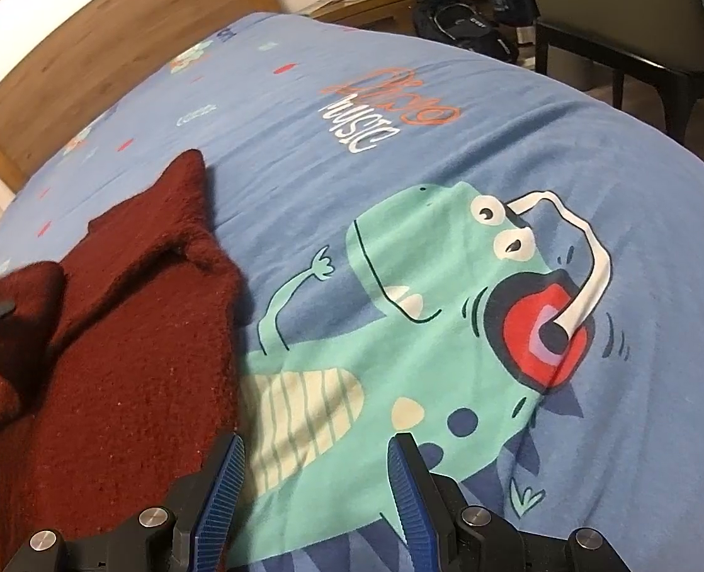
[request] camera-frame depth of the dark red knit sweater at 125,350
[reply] roughly 23.9 centimeters
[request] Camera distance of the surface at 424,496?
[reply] roughly 8.0 centimeters
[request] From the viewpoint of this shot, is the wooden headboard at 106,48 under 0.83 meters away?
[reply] no
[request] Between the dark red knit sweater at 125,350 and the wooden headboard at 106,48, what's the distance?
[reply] roughly 173.0 centimeters
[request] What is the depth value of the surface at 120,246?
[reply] roughly 33.1 centimeters
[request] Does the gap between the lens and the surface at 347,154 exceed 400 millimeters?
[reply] no
